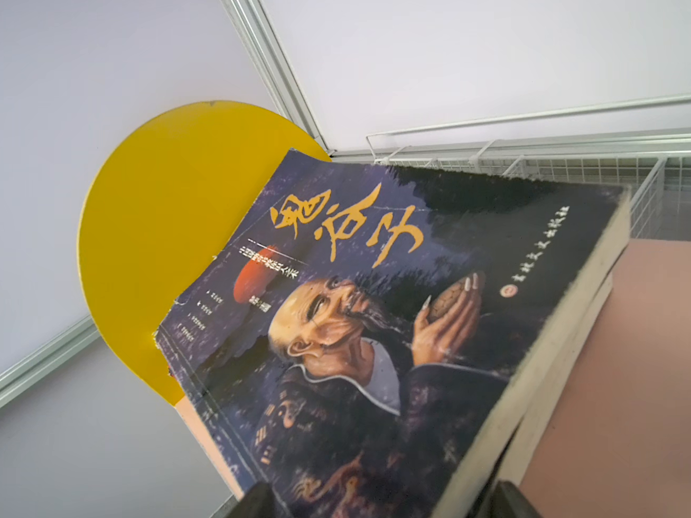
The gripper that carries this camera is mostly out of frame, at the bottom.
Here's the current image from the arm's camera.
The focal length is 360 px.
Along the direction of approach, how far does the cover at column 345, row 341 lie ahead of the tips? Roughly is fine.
About 4 centimetres.
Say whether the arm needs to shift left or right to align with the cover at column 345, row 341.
Left.
